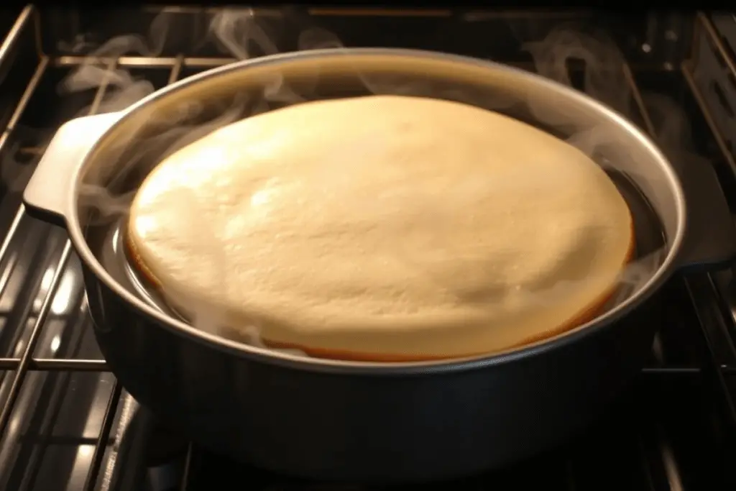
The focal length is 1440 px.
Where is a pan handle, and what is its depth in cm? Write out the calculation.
Location: (64, 167)
Opposite edges: (34, 216), (98, 114)
Span in the image = sqrt((98 - 34)^2 + (216 - 114)^2) = 120 px
Actual span: about 5.5 cm
Depth = focal length * actual span / span in the image = 1440 * 5.5 / 120 = 66.0 cm
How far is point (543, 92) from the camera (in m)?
0.767
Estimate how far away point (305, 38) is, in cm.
85.6
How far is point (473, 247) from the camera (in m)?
0.646
